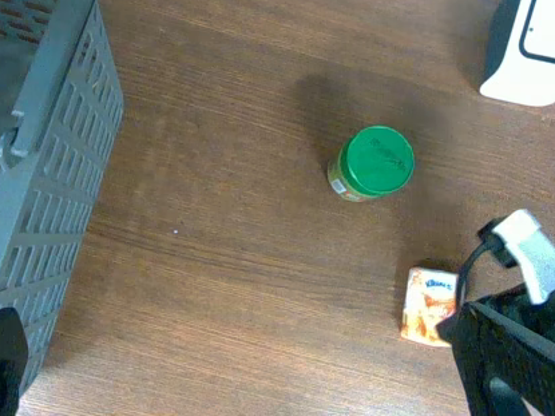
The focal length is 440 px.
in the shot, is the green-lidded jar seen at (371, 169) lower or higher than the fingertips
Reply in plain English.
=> The green-lidded jar seen at (371, 169) is higher in the shot.
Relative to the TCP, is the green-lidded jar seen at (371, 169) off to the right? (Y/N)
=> Y
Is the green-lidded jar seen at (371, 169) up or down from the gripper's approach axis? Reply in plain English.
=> To aim directly at the green-lidded jar seen at (371, 169), the end effector must shift, in its own frame, down.
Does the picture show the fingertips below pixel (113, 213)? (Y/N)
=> Y.
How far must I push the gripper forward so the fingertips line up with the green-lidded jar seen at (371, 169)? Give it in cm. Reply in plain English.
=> Ignoring sideways offset, the green-lidded jar seen at (371, 169) is ahead of the fingertips along the gripper's pointing direction by 31.0 cm.
